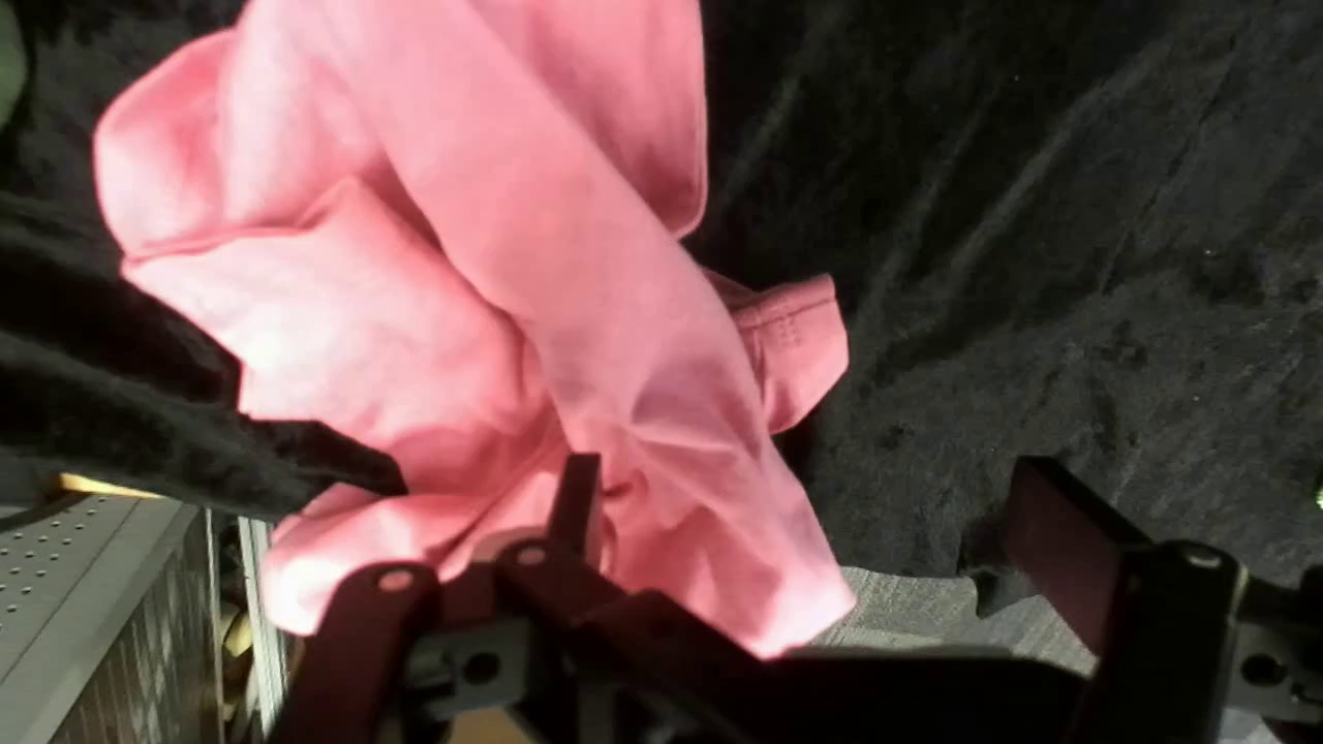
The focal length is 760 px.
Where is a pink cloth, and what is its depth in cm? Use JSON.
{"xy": [401, 172], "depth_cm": 14.9}
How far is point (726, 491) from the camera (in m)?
0.17
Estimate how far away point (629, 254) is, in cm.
15.2
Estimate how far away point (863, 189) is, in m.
0.20
